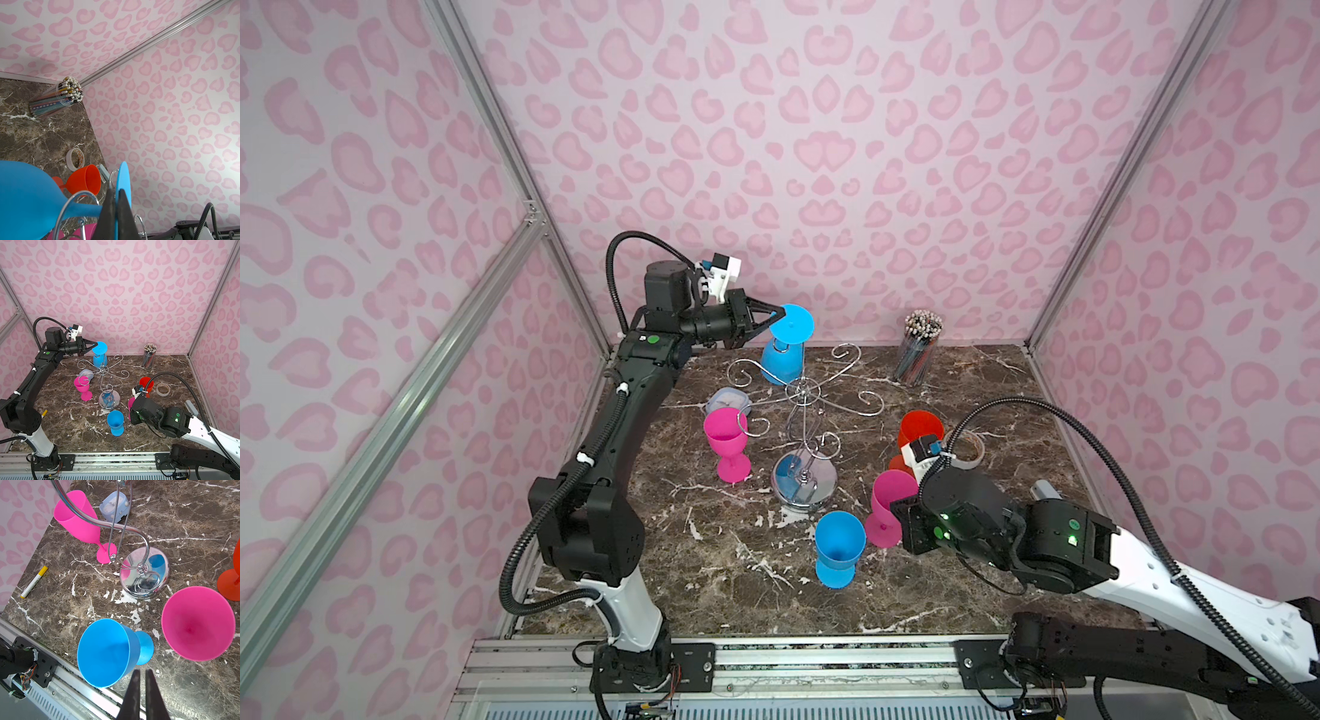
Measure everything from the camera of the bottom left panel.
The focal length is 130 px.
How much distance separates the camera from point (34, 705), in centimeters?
around 41.8 cm

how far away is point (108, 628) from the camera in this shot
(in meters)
around 0.236 m

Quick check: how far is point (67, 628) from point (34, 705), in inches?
around 8.2 in

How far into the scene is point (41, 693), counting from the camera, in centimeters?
around 41.9 cm

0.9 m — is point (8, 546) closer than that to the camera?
yes

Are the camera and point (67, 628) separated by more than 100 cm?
no

